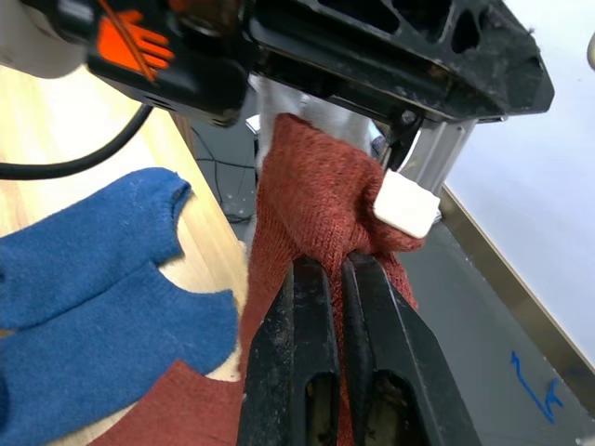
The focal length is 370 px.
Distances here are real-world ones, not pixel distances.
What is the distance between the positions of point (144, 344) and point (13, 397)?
8.0cm

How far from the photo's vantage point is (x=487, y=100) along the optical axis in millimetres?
85

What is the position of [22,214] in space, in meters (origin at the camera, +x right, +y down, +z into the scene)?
(-0.232, -0.006, 0.299)

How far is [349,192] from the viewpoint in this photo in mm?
94

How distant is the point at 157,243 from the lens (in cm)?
29.7

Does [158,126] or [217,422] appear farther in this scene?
[158,126]

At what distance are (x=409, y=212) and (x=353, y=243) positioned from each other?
0.020m

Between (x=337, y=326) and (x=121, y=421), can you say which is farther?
(x=121, y=421)

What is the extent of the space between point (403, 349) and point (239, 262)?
0.827ft

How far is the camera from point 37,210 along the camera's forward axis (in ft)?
0.991

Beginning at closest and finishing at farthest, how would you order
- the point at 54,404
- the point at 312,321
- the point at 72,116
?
1. the point at 312,321
2. the point at 54,404
3. the point at 72,116

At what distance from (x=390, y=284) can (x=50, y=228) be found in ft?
1.009

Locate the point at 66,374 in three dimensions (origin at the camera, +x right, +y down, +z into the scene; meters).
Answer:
(-0.158, 0.104, 0.243)

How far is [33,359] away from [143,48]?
10.30 inches

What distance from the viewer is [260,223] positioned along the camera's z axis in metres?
0.110

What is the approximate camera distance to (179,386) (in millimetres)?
248

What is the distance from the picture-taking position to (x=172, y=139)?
0.356 metres

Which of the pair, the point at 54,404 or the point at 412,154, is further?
the point at 54,404

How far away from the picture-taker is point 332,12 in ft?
0.213

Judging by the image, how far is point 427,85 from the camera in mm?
82

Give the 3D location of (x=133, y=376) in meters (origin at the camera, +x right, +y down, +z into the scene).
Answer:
(-0.115, 0.108, 0.250)

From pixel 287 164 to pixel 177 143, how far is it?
0.293 m

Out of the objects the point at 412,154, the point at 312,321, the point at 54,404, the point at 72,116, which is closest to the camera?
the point at 312,321
